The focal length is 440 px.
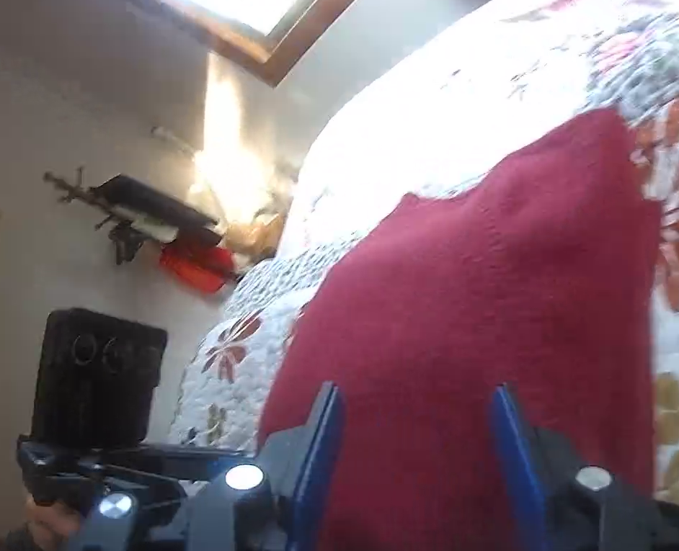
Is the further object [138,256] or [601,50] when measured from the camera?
[138,256]

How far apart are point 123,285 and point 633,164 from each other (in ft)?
9.117

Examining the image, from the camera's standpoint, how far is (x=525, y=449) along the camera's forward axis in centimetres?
8.1

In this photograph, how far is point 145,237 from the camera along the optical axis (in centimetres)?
238.7

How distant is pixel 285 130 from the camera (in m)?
2.623

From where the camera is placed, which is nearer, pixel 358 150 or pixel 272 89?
pixel 358 150

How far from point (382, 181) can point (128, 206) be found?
1814 mm

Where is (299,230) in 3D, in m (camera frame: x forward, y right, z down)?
(1.420, -0.130, -0.143)

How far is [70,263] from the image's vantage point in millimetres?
2355

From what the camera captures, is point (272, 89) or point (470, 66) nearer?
point (470, 66)

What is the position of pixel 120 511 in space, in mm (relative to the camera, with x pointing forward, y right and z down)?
(69, -44, 44)

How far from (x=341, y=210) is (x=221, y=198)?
2.012 metres

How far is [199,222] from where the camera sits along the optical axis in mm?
2436

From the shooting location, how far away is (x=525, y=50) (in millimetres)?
760

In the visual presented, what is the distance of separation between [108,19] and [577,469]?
9.530 feet

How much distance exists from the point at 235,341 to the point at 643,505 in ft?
2.069

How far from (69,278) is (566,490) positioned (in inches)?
111.99

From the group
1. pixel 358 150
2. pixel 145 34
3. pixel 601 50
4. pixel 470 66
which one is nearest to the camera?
pixel 601 50

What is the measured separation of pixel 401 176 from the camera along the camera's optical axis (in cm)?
98.8

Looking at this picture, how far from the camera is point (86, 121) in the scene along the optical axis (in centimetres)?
250.7

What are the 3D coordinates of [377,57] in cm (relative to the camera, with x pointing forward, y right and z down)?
(197.4, 15.0, -105.8)

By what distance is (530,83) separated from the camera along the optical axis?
0.705 meters

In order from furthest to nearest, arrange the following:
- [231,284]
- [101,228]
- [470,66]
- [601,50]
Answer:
1. [231,284]
2. [101,228]
3. [470,66]
4. [601,50]
